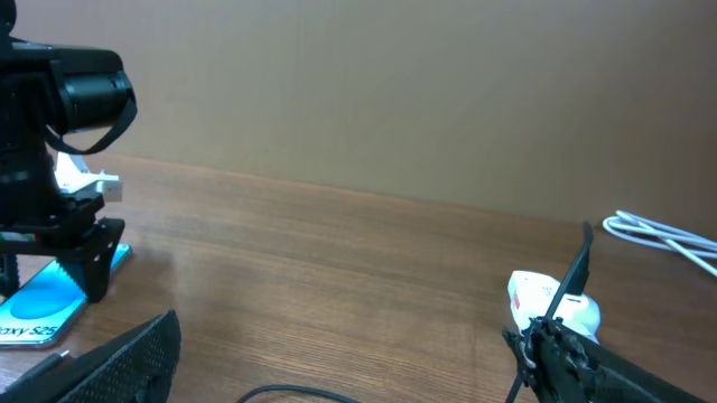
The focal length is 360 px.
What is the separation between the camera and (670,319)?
1.323ft

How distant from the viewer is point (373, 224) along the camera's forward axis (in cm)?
54.2

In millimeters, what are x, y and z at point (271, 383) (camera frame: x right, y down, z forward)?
(-66, 144, 285)

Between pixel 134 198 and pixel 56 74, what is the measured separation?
30.4cm

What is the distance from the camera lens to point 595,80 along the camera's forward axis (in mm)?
527

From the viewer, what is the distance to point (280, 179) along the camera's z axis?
2.175ft

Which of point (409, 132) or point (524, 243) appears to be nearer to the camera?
point (524, 243)

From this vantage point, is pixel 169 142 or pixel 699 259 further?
pixel 169 142

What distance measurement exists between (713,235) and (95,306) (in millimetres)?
871

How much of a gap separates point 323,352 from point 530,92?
0.478 metres

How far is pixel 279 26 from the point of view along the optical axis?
0.568 meters

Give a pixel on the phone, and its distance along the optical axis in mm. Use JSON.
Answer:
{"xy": [33, 308], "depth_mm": 321}

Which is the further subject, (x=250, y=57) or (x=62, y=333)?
(x=250, y=57)

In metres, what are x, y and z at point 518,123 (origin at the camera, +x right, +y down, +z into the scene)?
(0.257, -0.121, 0.570)

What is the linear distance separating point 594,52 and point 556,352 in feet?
1.894

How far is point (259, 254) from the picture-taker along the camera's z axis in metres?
0.443

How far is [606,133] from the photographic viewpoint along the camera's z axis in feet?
1.820

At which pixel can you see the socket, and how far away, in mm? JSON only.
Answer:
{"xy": [538, 301], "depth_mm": 335}

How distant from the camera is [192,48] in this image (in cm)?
60.5
